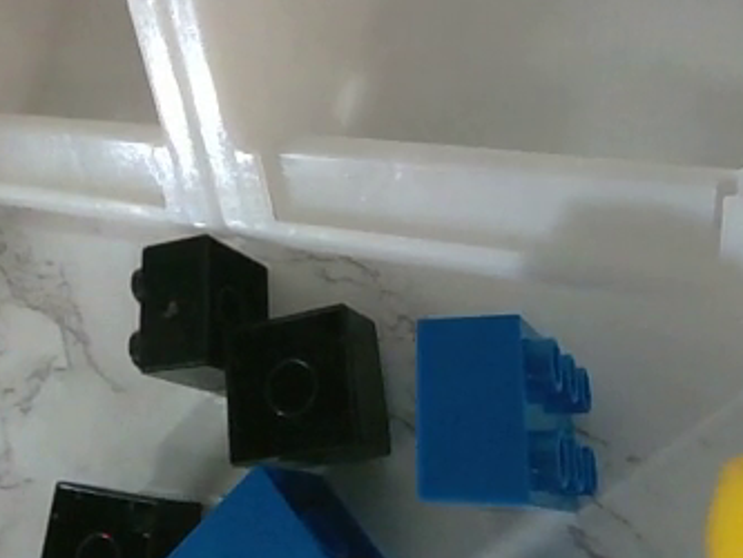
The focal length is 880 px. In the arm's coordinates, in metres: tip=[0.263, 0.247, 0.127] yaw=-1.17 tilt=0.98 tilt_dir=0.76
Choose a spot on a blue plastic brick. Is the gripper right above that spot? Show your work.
Blue plastic brick: at (503, 393)
Spot straight below the gripper: (531, 546)
Error right in the picture ≈ 0.009 m, after correcting for the viewing angle (in raw pixels, the point is left of the landing spot)
Error up in the picture ≈ 0.022 m
Picture right, in the arm's axes = (cos(yaw), sin(yaw)) = (cos(-1.17), sin(-1.17)) = (0.390, -0.921)
Picture up, in the arm's axes = (-sin(yaw), cos(yaw)) = (0.921, 0.390)
Move = error right × picture right + error up × picture up = 0.009 × (0.390, -0.921) + 0.022 × (0.921, 0.390) = (0.024, 0.000) m
Goal = tip + move = (0.263, 0.247) + (0.024, 0.000) = (0.287, 0.247) m
Length of the move = √(0.024² + 0.000²) = 0.024 m
Lined up (within 0.02 m)? 0.024 ≥ 0.02, so no
